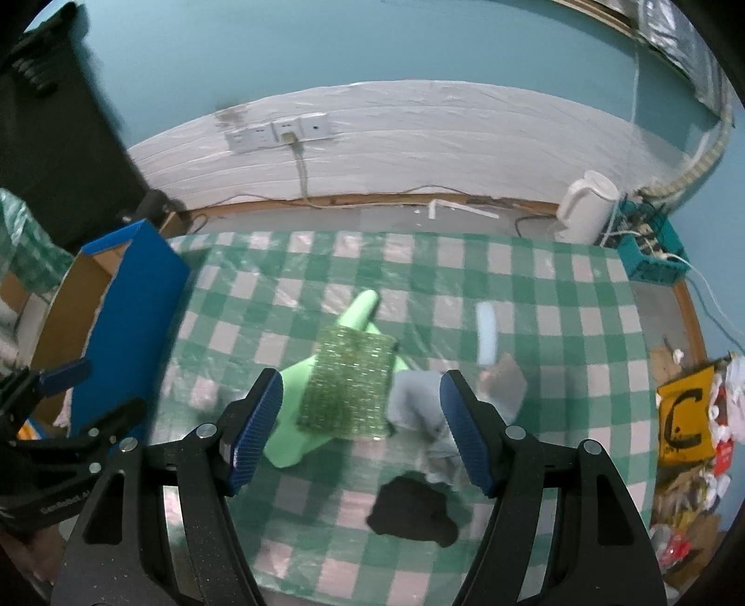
[INFO] Distance (the blue cardboard box at (115, 304), the glittery green sponge at (345, 398)): 0.265 meters.
[INFO] depth to the glittery green sponge: 0.246 meters.
[INFO] the blue cardboard box depth estimate: 0.225 meters.
[INFO] the glittery green sponge aperture needed: 0.071 meters.
